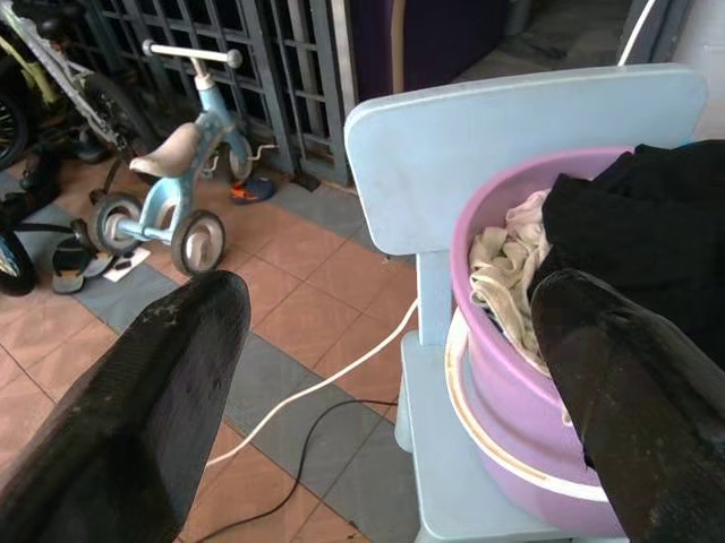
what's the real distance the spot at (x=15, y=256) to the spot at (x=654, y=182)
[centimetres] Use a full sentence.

The Euclidean distance from the spot at (x=15, y=256) to the spot at (x=654, y=182) measures 140.7 cm.

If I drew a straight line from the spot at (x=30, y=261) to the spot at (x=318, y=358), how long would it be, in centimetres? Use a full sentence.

The spot at (x=30, y=261) and the spot at (x=318, y=358) sit about 85.3 cm from each other.

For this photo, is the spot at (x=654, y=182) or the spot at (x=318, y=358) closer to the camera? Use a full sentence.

Comparing the spot at (x=654, y=182) with the spot at (x=318, y=358), the nearer to the camera is the spot at (x=654, y=182).

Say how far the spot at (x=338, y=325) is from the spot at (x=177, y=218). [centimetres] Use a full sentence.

As the crow flies, the spot at (x=338, y=325) to the spot at (x=177, y=218) is 50.3 cm.

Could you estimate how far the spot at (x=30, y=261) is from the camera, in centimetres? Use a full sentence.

The distance from the camera to the spot at (x=30, y=261) is 121.7 cm.

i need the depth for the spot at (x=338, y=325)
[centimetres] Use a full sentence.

The spot at (x=338, y=325) appears at a camera distance of 105.4 cm.

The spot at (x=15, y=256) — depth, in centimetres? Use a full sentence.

In this image, the depth of the spot at (x=15, y=256) is roughly 118.2 cm.

